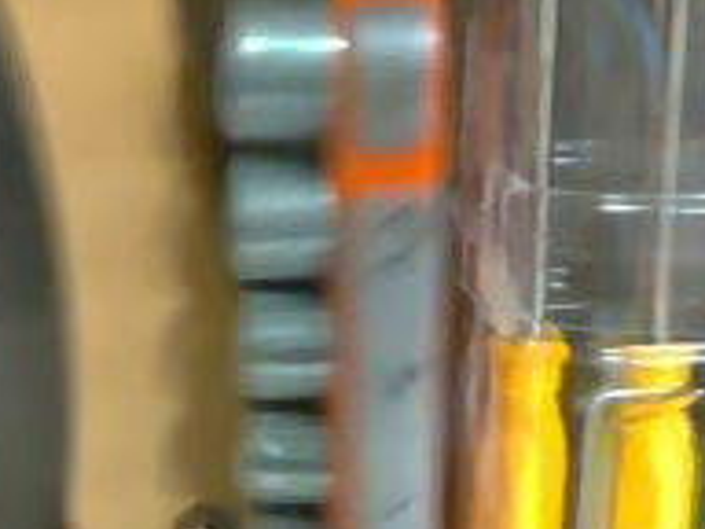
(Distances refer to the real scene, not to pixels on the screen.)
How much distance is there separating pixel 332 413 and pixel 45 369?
0.05 meters

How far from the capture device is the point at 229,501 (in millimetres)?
141

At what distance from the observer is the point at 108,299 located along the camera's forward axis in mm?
132

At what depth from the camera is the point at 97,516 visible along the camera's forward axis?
0.14m

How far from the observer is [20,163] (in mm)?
154

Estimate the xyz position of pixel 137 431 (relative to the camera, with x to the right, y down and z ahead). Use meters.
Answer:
(-0.025, 0.019, 0.138)

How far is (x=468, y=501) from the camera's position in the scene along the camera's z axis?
0.451 feet

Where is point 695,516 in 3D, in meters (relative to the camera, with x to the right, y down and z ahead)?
(0.037, 0.027, 0.138)

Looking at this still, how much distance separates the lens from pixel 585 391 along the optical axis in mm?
133

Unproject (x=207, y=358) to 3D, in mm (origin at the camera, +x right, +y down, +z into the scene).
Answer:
(-17, 10, 135)

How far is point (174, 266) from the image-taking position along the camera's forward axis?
0.431 ft

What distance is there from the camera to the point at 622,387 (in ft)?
0.43

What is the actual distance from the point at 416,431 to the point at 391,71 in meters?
0.04

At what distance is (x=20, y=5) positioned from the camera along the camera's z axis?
0.12 meters
